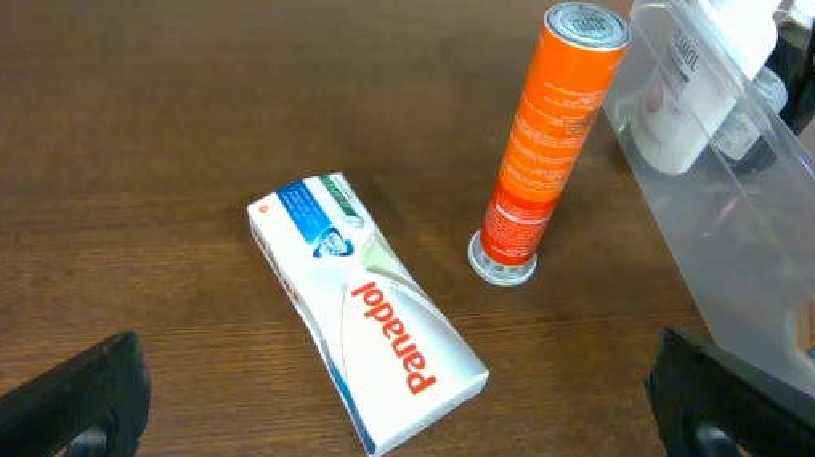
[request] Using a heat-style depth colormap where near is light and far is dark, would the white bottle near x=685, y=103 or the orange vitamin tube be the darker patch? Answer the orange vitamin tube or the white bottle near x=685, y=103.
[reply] the white bottle
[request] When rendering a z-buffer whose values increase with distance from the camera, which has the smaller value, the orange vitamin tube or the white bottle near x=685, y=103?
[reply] the orange vitamin tube
